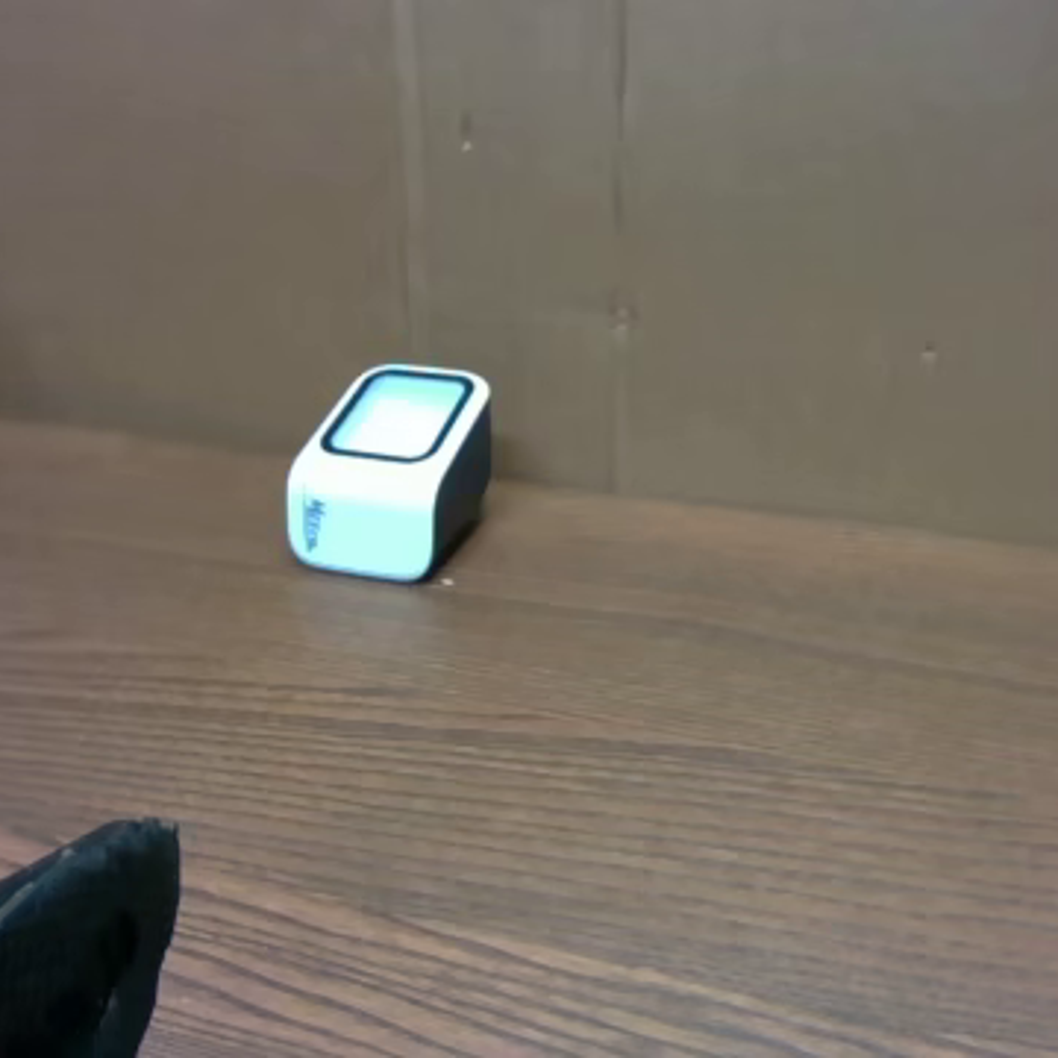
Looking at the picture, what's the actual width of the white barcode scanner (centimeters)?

10.9

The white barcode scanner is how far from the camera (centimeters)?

52.2

